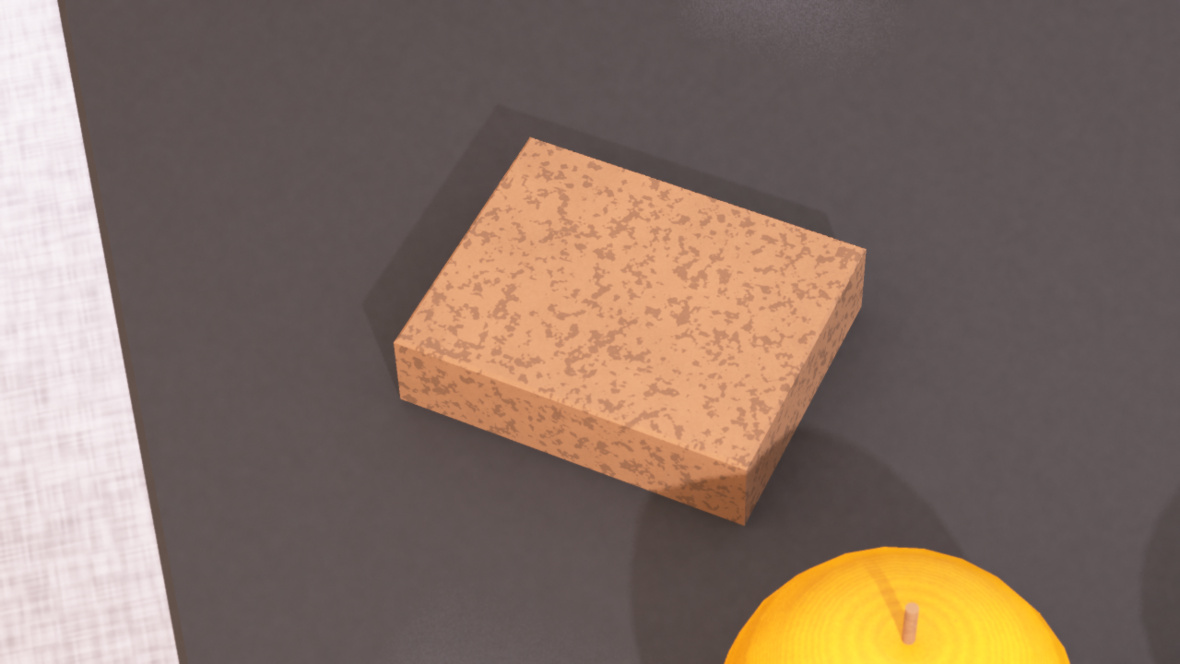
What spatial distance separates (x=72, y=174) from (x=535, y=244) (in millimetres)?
1220

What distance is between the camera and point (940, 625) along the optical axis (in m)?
0.512

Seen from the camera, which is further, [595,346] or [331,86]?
[331,86]

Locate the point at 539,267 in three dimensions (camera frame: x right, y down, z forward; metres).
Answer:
(-0.011, -0.014, 0.627)

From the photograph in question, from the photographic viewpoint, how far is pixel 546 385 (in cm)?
60.5

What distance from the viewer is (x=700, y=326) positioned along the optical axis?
0.615 meters

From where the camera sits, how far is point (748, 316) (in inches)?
24.26

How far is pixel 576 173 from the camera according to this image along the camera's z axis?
0.645 m

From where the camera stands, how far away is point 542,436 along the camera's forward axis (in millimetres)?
616

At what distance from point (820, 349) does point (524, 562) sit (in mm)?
82

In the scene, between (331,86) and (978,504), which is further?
(331,86)

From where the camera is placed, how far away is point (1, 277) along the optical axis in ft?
5.741

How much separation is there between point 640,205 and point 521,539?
85mm

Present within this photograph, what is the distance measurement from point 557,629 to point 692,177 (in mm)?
133

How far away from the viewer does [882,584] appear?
52.0 cm

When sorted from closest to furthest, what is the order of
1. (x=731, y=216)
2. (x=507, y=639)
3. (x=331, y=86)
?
(x=507, y=639) < (x=731, y=216) < (x=331, y=86)

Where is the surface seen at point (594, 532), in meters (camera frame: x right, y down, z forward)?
(0.001, 0.044, 0.607)
